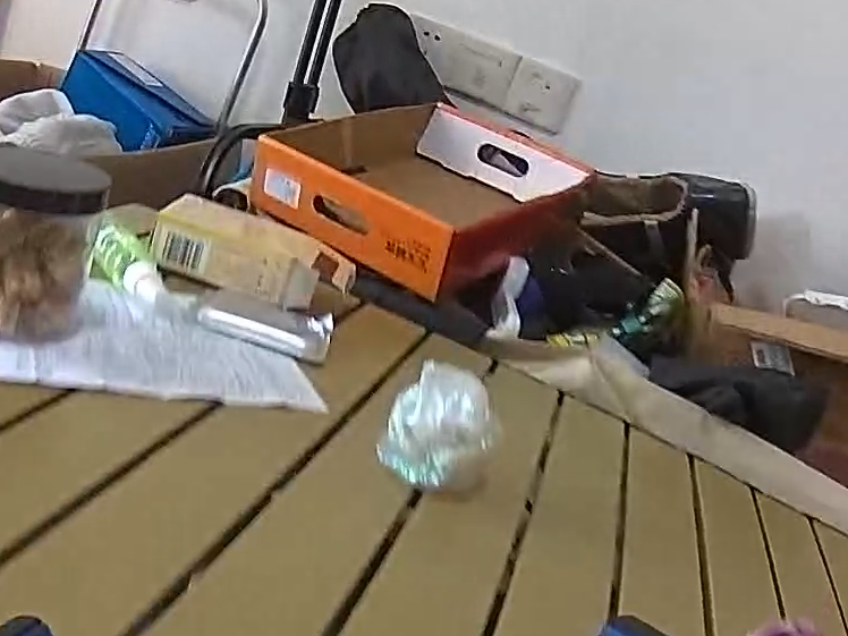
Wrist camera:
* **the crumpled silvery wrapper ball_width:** 2.4in
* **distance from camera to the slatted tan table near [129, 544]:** 13.6in
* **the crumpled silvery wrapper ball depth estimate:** 17.6in
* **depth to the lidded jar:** 17.4in
